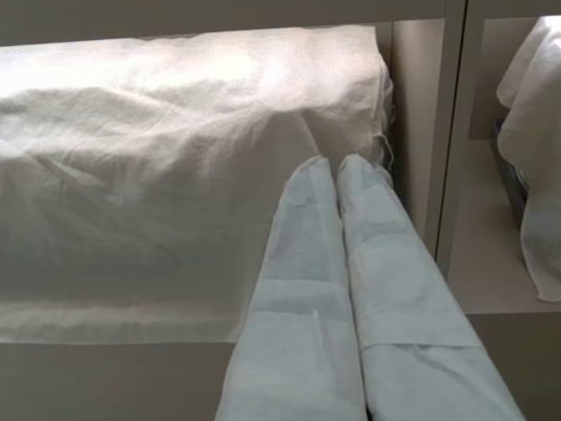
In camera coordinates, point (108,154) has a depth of 0.774 m.
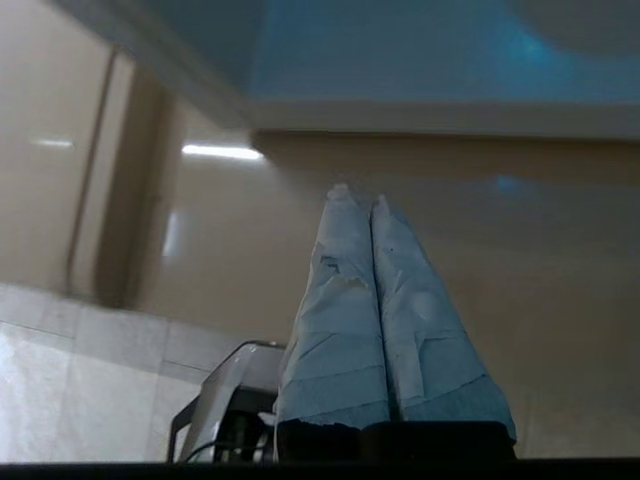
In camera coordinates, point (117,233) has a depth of 0.251 m.
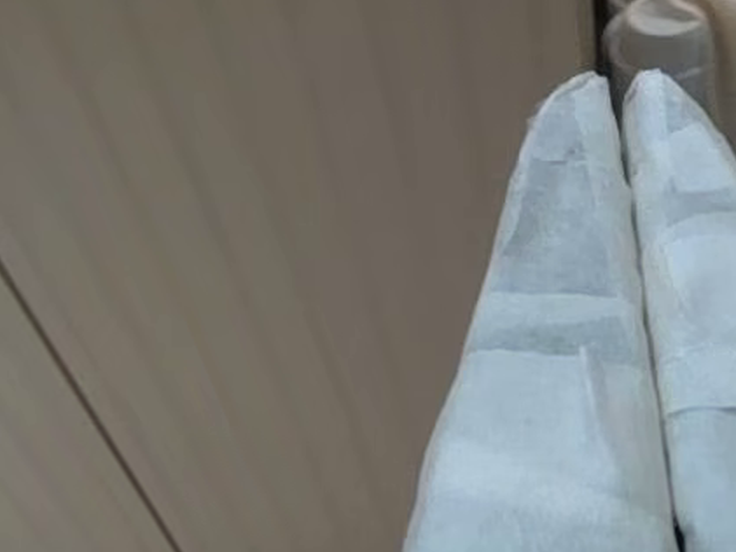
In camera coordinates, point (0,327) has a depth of 0.879 m.
